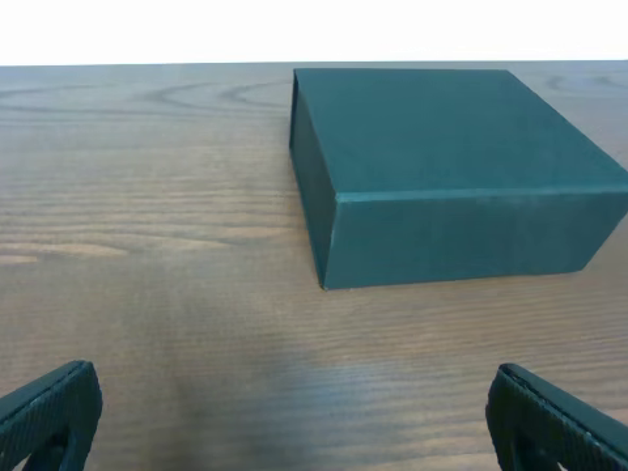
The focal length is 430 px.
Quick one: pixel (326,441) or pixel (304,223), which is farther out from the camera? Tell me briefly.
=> Pixel (304,223), I'd say.
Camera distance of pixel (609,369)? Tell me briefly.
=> I'd say 10.7 inches.
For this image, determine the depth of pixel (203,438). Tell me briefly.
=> Around 8.5 inches.
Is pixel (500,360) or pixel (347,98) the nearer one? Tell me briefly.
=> Pixel (500,360), by the look of it.
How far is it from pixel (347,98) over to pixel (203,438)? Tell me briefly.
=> It's about 9.9 inches.
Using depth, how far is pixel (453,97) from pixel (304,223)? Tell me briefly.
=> About 6.1 inches, straight-line.
